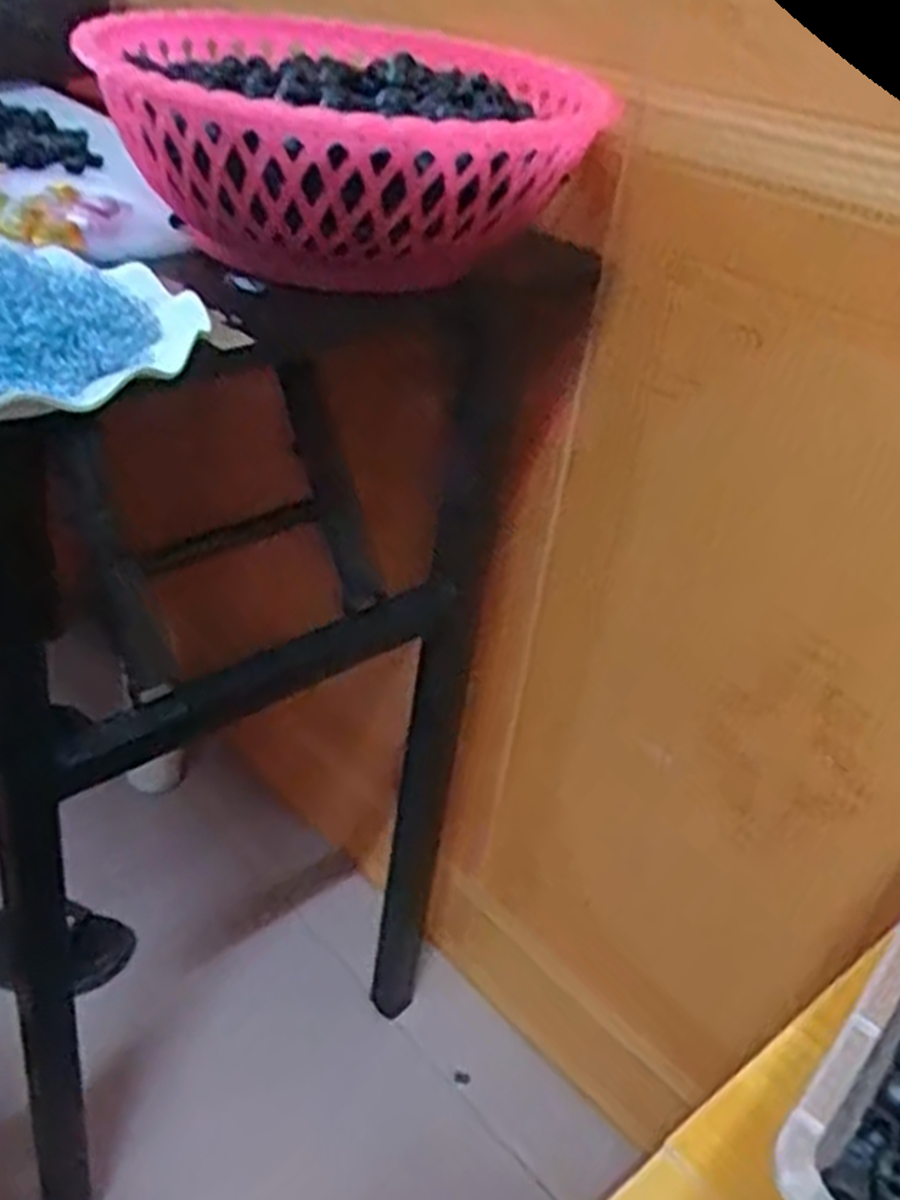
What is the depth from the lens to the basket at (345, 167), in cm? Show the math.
Opposite edges: (71, 52), (619, 113)
True span across the line of sight ~ 33.6 cm
Span in the image = sqrt((619 - 71)**2 + (113 - 52)**2) = 551 px
Focal length ~ 1090 px
Distance from the camera = focal length * true span / span in the image = 1090 * 33.6 / 551 = 66.5 cm
